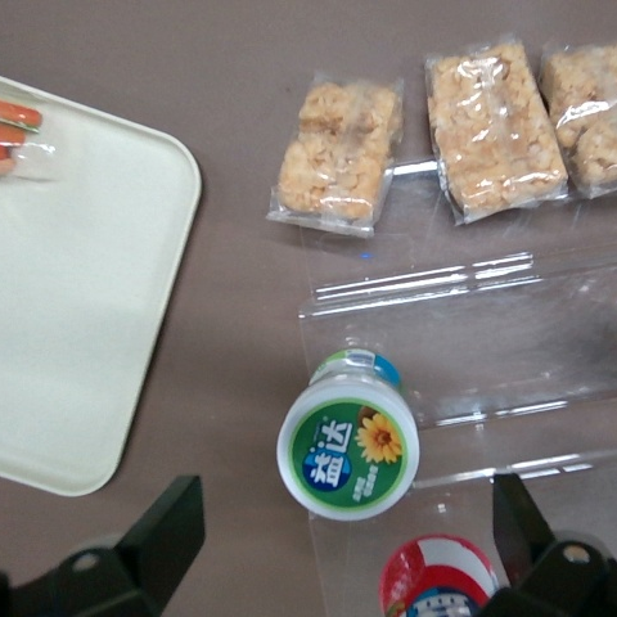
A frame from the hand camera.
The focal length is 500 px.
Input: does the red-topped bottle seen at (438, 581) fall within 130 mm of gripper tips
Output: Yes
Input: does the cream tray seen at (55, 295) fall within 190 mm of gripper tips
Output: No
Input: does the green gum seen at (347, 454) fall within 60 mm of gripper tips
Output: Yes
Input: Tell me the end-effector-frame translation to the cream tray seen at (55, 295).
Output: 225 mm left, then 38 mm up, then 201 mm forward
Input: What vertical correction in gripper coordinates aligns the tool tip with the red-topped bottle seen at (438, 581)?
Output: 52 mm down
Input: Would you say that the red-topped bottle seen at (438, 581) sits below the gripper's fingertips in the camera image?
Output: Yes
